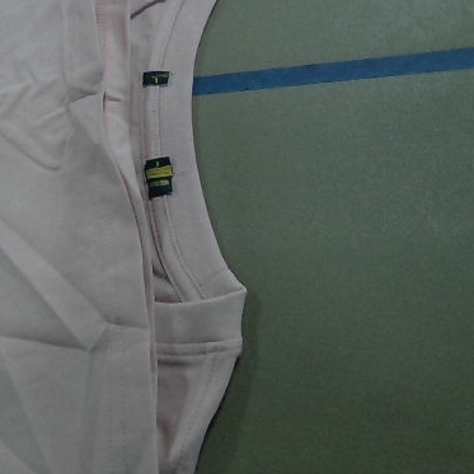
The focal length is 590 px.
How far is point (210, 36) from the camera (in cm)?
28.4
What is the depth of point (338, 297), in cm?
22.8
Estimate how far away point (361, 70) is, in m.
0.258
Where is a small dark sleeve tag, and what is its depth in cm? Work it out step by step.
Location: (159, 170)
Edge pixels: (156, 159), (163, 194)
Apparent size = √((163 - 156)² + (194 - 159)²) = 36 px
Actual size ≈ 1.7 cm
Distance = focal length · actual size / apparent size = 590 · 1.7 / 36 = 27.9 cm
